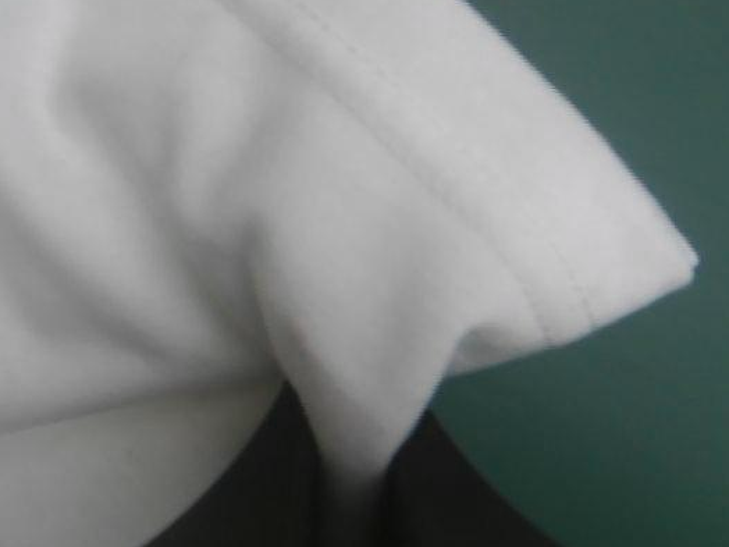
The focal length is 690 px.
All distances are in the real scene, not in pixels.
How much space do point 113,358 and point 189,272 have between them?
0.025 meters

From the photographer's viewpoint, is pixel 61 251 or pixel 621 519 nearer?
pixel 61 251

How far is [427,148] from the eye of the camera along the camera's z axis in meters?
0.117

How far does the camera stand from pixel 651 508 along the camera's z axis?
185 millimetres

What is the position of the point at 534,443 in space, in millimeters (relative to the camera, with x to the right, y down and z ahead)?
(43, 43, 179)

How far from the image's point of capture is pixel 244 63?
12.4cm

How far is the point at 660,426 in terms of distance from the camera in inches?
7.00

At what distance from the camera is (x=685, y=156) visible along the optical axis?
15.8 cm

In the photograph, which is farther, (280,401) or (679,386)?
(679,386)

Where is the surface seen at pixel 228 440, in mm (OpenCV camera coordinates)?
(-27, 33, 138)

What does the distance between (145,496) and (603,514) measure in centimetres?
11.6

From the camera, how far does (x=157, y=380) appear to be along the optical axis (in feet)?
0.451

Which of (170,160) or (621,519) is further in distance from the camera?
(621,519)

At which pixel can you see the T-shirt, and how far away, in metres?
(177, 188), 0.126 metres

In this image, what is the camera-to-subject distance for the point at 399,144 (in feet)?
0.386

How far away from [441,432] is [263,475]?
0.087ft

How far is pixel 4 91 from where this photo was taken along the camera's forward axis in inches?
5.12

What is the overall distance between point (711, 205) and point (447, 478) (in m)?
0.111
